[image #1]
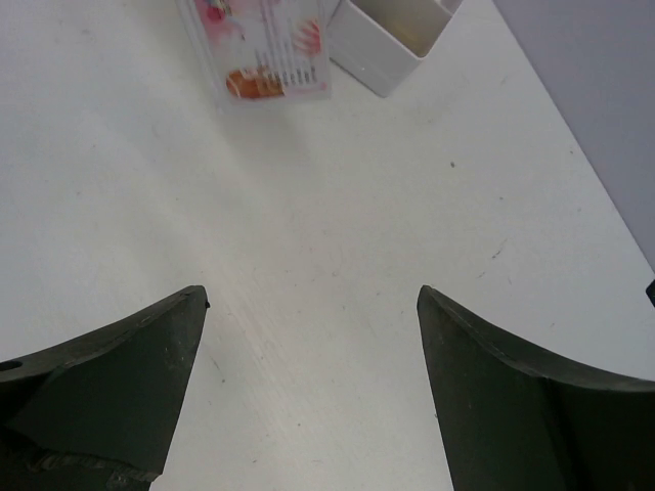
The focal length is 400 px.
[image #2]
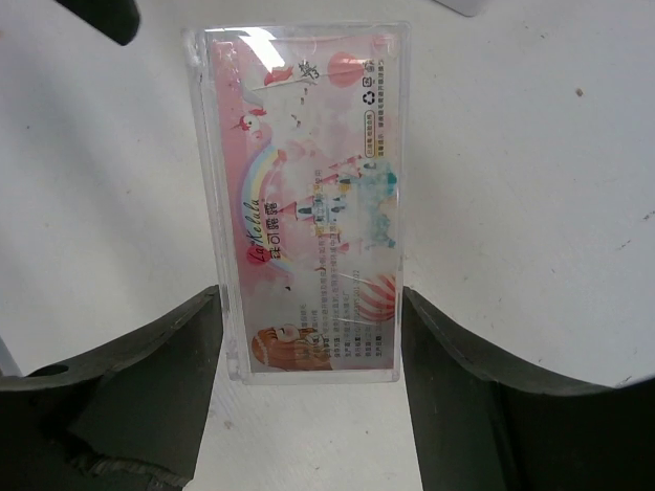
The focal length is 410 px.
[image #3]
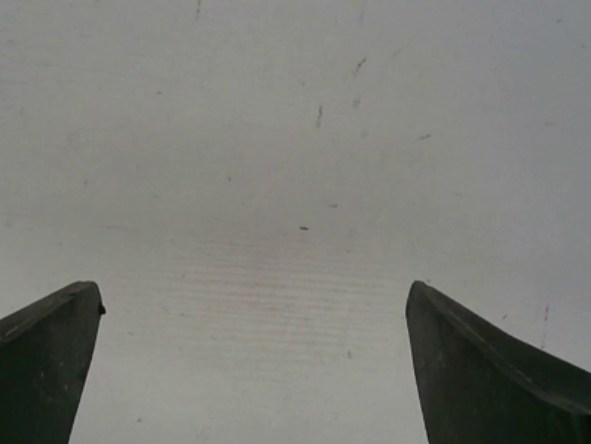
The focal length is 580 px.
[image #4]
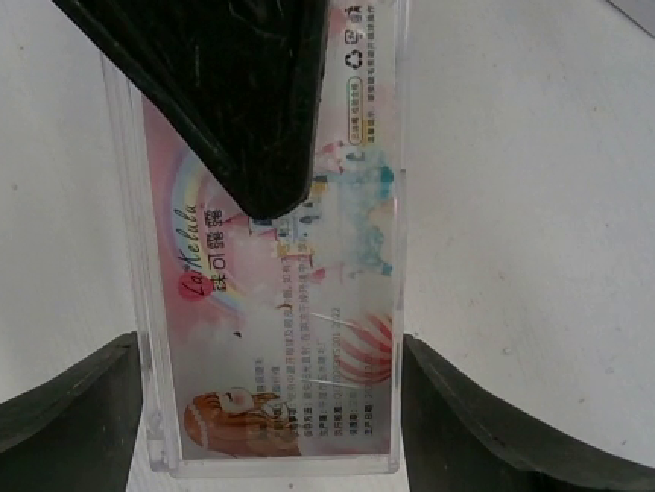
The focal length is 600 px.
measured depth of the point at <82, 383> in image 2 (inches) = 2.5
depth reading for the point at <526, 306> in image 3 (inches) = 12.7
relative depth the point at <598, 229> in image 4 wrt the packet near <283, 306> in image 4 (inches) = 8.1
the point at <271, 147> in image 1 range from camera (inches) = 14.8
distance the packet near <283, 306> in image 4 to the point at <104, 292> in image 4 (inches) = 8.1
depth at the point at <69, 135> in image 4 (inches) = 12.6
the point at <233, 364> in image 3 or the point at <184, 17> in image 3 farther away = point at <184, 17> in image 3
